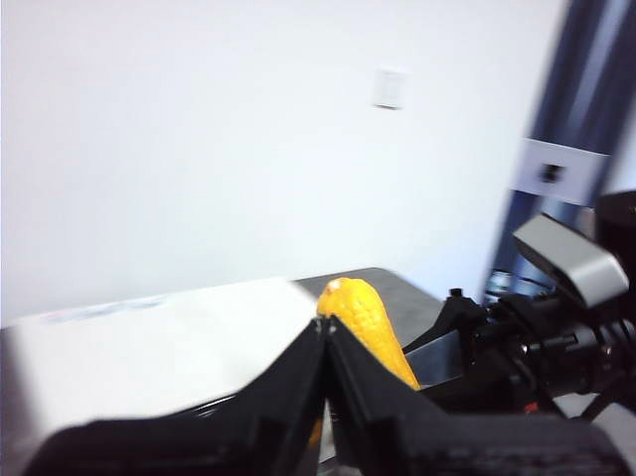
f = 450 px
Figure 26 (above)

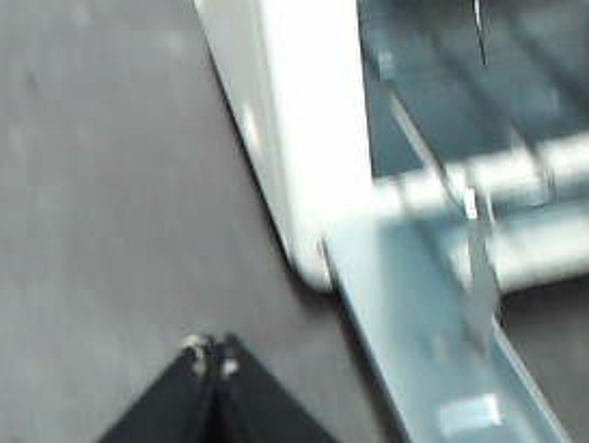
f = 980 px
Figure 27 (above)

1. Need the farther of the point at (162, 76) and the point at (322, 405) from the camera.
point at (162, 76)
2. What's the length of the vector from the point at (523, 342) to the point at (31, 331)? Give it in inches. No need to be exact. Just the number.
6
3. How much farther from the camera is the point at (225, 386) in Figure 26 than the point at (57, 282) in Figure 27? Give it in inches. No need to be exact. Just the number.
4
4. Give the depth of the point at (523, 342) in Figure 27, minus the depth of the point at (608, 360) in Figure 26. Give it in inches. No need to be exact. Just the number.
2
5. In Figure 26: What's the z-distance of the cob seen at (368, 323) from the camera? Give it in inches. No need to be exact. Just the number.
6
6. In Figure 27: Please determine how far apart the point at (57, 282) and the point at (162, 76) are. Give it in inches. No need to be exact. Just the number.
6
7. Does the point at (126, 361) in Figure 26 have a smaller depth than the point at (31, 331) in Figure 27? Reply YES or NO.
NO
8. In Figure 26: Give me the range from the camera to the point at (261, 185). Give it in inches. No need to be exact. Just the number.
37
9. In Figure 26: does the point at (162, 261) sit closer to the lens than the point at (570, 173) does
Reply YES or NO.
YES
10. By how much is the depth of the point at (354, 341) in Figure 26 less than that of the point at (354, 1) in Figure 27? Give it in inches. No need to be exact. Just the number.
6
